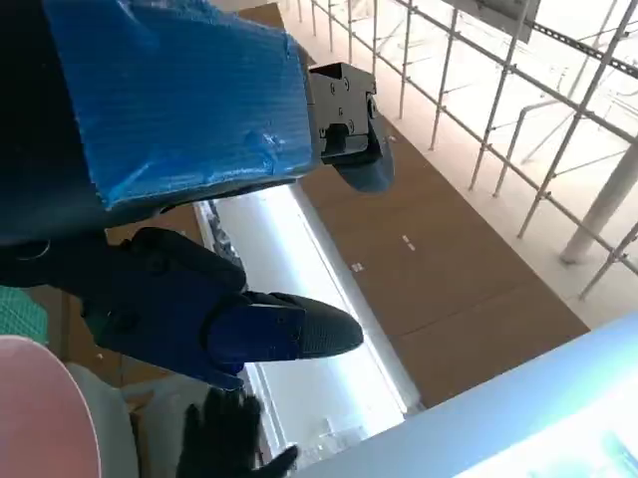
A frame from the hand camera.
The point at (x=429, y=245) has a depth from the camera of 89.6 in.
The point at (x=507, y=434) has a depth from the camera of 41.8 in.
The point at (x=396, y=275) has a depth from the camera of 85.8 in.
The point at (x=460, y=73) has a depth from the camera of 116.3 in.
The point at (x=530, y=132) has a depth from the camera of 101.6 in.
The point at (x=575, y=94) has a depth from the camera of 88.1 in.
